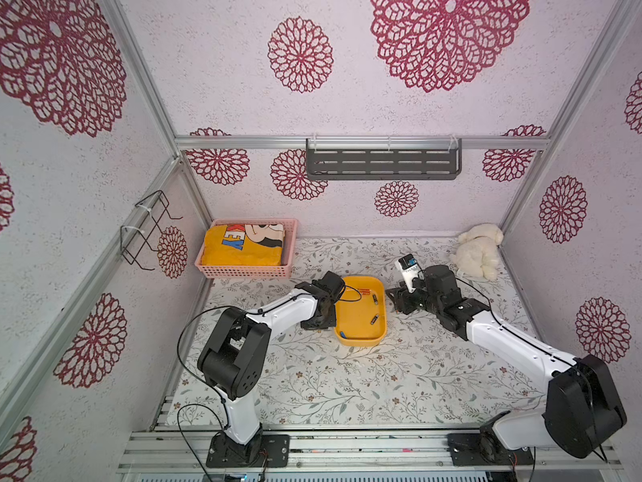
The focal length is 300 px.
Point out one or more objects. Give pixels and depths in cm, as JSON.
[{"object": "yellow folded cartoon shirt", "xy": [262, 244], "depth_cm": 112.1}, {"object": "pink plastic basket", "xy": [230, 248], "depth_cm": 109.2}, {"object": "white plush toy", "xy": [477, 253], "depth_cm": 105.3}]
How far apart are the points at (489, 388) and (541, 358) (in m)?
0.448
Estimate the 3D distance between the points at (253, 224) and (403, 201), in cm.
60.2
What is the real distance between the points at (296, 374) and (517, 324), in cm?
73.6
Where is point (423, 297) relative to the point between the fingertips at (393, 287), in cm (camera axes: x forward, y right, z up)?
-13.5, 5.3, -1.5
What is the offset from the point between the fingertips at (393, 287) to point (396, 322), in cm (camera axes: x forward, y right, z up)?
13.4, 3.2, -12.6
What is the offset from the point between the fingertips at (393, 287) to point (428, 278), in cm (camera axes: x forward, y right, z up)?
-18.9, 5.0, 3.5
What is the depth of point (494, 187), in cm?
111.6
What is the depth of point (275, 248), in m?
1.115
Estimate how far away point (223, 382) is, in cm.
49.0
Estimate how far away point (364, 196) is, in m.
1.142
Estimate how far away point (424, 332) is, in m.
0.975
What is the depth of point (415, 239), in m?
1.252
